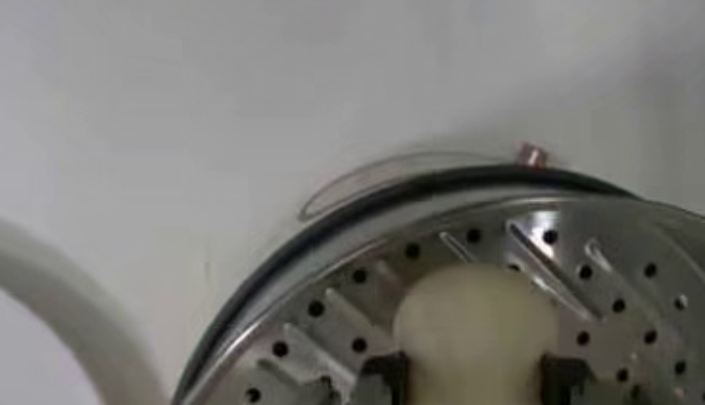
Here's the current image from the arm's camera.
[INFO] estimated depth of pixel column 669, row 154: 431 mm.
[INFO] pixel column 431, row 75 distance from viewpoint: 411 mm.
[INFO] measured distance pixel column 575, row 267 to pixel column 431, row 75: 182 mm.
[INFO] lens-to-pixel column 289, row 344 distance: 267 mm.
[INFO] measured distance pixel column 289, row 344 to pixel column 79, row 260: 196 mm.
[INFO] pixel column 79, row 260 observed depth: 407 mm.
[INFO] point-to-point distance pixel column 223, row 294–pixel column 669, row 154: 321 mm.
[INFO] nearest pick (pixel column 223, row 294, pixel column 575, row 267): Pixel column 575, row 267.
